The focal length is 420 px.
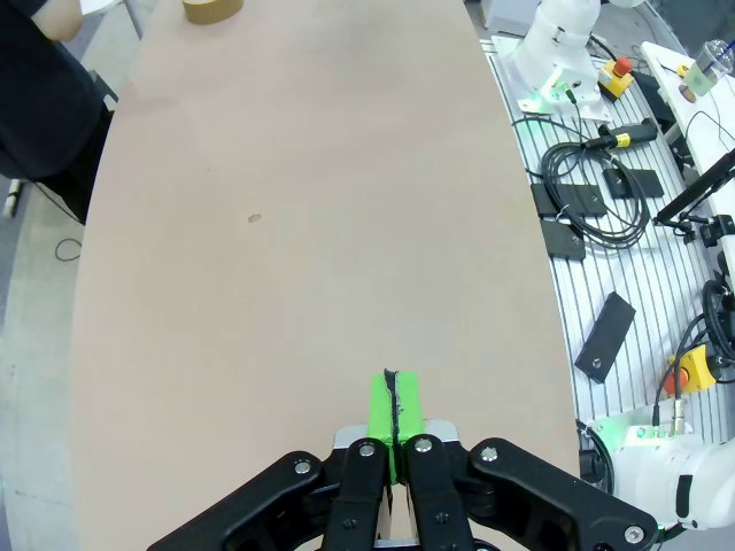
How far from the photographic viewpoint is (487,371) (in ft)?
1.43

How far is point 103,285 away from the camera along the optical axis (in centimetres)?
44.0

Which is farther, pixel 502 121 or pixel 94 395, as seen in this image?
pixel 502 121

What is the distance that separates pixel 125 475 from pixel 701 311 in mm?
983

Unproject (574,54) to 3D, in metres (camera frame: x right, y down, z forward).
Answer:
(0.407, -0.439, 0.651)

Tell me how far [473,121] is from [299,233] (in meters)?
0.30

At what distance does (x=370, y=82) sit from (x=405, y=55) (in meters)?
0.09

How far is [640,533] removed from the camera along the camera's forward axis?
0.203 feet

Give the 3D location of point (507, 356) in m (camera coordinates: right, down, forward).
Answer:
(0.159, 0.085, 0.442)

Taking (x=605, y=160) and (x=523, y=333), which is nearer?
(x=523, y=333)

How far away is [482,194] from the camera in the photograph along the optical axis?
506 mm

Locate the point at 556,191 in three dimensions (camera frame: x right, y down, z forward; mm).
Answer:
(337, -157, 667)

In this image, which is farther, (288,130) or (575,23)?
(575,23)

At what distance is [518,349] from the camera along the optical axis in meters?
0.45

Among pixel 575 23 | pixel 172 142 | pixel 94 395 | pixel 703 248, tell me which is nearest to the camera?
pixel 94 395

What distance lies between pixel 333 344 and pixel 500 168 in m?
0.32

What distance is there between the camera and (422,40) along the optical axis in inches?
23.50

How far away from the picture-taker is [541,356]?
44.4 centimetres

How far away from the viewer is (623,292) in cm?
63.6

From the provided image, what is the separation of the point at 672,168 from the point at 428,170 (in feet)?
2.19

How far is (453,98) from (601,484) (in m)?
0.62

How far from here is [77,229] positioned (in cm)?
138.8

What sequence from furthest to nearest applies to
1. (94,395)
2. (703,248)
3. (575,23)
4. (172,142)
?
(703,248), (575,23), (172,142), (94,395)
